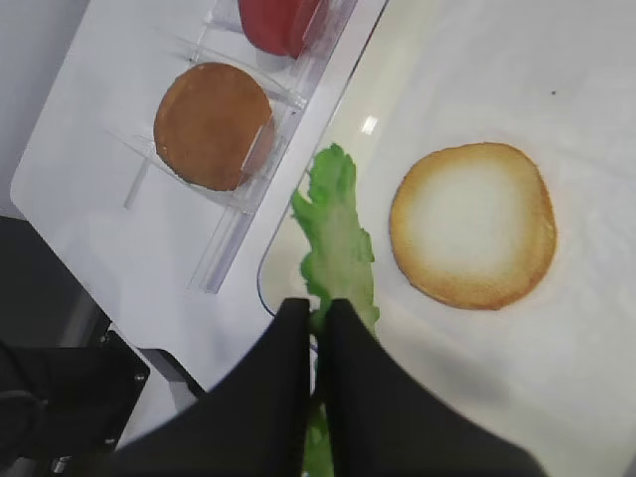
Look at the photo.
Distance of pixel (416,418) from the lens? Report lengths in m.
About 0.067 m from the camera.
Using depth, how far is pixel (262,212) from pixel (416,418)? Report lengths in m.
Approximately 0.336 m.
whats closer to the camera pixel (608,294) or pixel (368,411)
Pixel (368,411) is nearer the lens.
